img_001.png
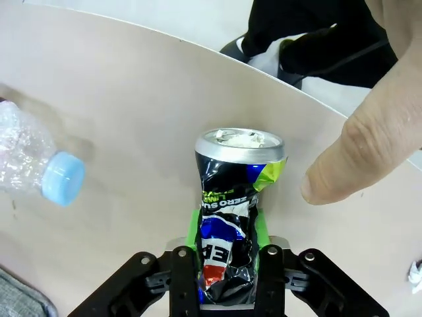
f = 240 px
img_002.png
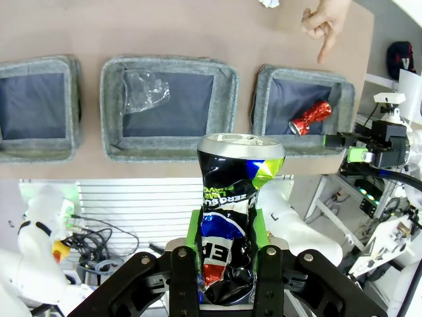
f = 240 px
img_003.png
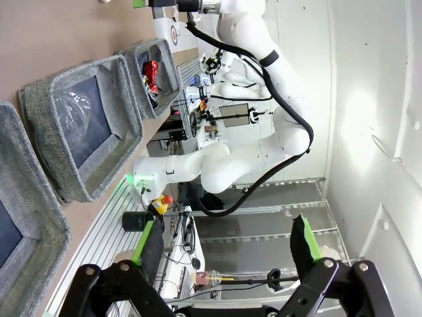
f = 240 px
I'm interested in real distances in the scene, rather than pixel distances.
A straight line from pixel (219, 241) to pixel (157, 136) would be 2.138 metres long.
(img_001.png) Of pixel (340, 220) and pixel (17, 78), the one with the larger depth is pixel (340, 220).
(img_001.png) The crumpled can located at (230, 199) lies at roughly 0.120 metres from the camera.
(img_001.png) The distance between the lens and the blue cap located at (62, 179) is 0.114 metres.
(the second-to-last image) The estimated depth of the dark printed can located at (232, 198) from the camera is 0.125 metres.
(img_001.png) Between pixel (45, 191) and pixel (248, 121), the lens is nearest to pixel (45, 191).
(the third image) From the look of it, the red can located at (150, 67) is 0.761 metres from the camera.
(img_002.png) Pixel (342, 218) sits 2.500 metres from the camera.
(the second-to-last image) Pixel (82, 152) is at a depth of 0.540 metres.
